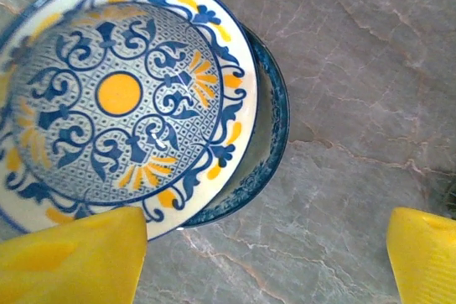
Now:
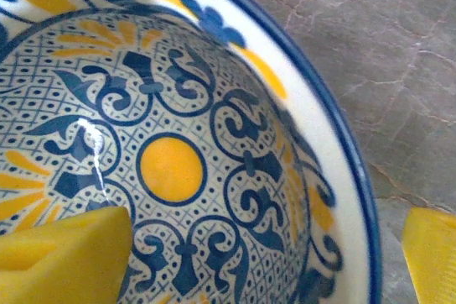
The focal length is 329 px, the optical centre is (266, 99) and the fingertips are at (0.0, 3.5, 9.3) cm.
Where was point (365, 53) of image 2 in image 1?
[300, 61]
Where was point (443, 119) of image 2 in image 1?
[338, 97]
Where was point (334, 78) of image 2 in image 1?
[284, 73]
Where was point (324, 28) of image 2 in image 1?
[279, 47]
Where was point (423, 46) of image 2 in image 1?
[328, 59]
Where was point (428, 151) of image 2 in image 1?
[332, 115]
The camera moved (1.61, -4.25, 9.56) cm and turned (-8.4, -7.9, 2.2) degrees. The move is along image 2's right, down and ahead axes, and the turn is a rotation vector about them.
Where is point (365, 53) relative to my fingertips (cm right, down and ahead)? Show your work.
In image 1: (300, 61)
Lens distortion: small
Corrected for the turn = (300, 61) rotated by (8.4, 7.9, -2.2) degrees = (346, 7)
Parallax in y = 7 - 53 = -46 px
Pixels from centre = 7 - 99 = -92 px
Depth = (focal length · move down - pixels from centre · move ahead) / parallax = (329 · (-4.25) - (-92) · 9.56) / (-46) = (-1398.25 - (-879.52)) / (-46) = -518.73 / (-46) = 11.3 cm
Right of the camera = (x - centre x) · depth / focal length = (365 - 266) · 11.3 / 329 = 3.4 cm
Down from the camera = (y - centre y) · depth / focal length = (53 - 99) · 11.3 / 329 = -1.6 cm
Offset = (right, down, depth) - fingertips = (3.4, -1.6, 11.3) - (0.0, 3.5, 9.3) = (3.4, -5.1, 2.0) cm
If I closed now, would that point be between the fingertips? no
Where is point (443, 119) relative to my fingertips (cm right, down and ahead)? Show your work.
In image 1: (338, 97)
Lens distortion: small
Corrected for the turn = (338, 97) rotated by (8.4, 7.9, -2.2) degrees = (388, 43)
Parallax in y = 43 - 119 = -76 px
Pixels from centre = 43 - 99 = -56 px
Depth = (focal length · move down - pixels from centre · move ahead) / parallax = (329 · (-4.25) - (-56) · 9.56) / (-76) = (-1398.25 - (-535.36)) / (-76) = -862.89 / (-76) = 11.4 cm
Right of the camera = (x - centre x) · depth / focal length = (443 - 266) · 11.4 / 329 = 6.1 cm
Down from the camera = (y - centre y) · depth / focal length = (119 - 99) · 11.4 / 329 = 0.7 cm
Offset = (right, down, depth) - fingertips = (6.1, 0.7, 11.4) - (0.0, 3.5, 9.3) = (6.1, -2.8, 2.1) cm
If I closed now, would that point be between the fingertips? no
